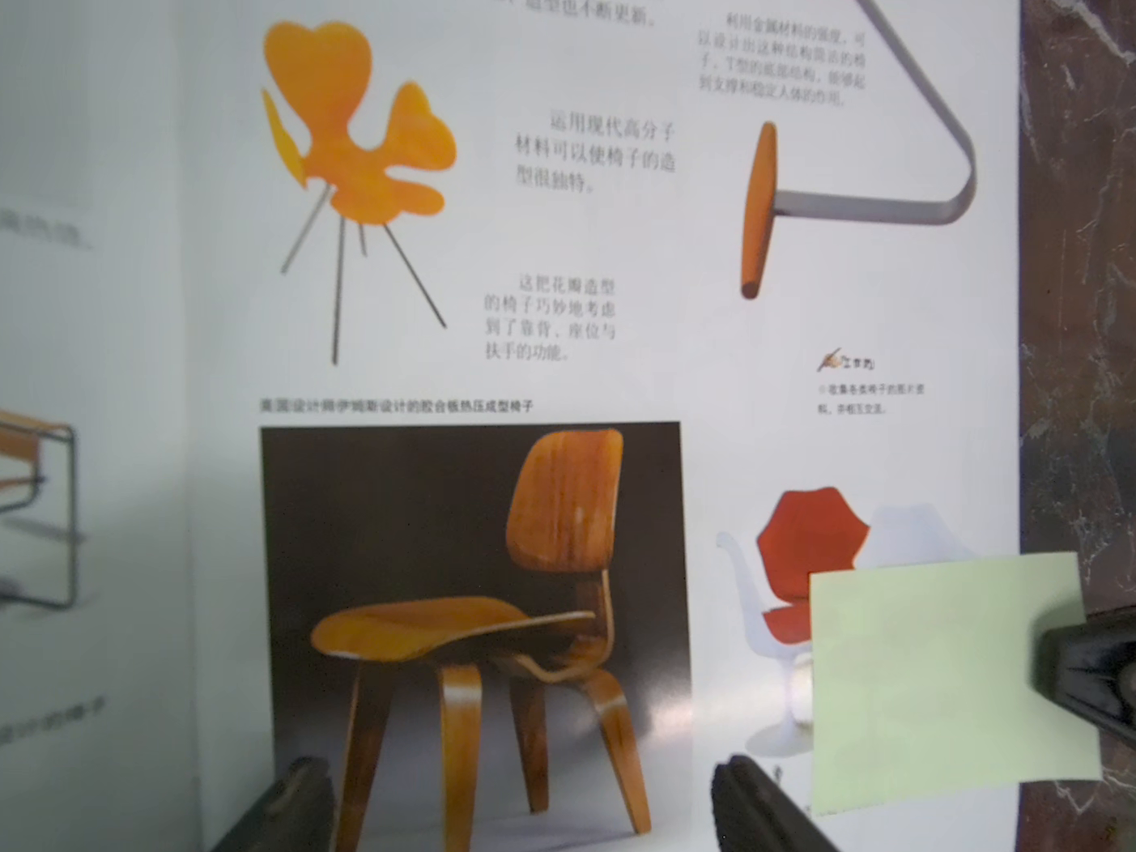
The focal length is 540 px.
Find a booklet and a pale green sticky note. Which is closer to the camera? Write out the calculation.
Booklet: pixel (351, 365), depth ≈ 9.9 cm
Pale green sticky note: pixel (934, 720), depth ≈ 13.4 cm
Compare the depths: 9.9 < 13.4
Closer to the camera: booklet
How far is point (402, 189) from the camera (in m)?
0.103
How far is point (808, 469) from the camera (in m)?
0.127
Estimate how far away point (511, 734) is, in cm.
11.3
